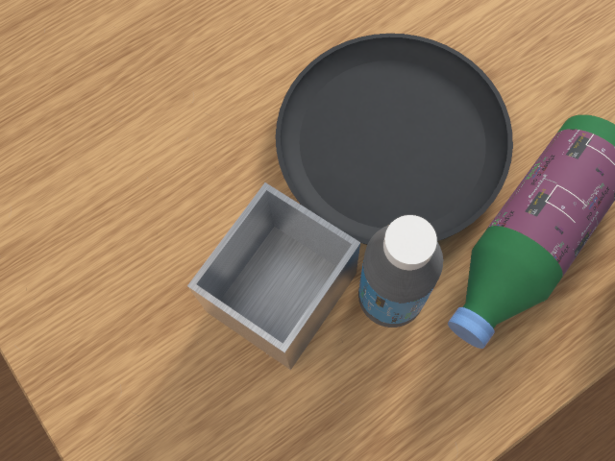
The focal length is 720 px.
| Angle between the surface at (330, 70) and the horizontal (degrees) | 26° |
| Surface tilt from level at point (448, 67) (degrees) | 26° |
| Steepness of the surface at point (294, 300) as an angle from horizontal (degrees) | 0° |
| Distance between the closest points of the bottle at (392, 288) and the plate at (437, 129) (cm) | 0.8 centimetres |
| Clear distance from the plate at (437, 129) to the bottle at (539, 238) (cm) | 1.1 centimetres |
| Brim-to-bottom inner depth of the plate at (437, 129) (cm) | 1.2 centimetres |
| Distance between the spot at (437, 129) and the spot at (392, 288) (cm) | 19.2 centimetres |
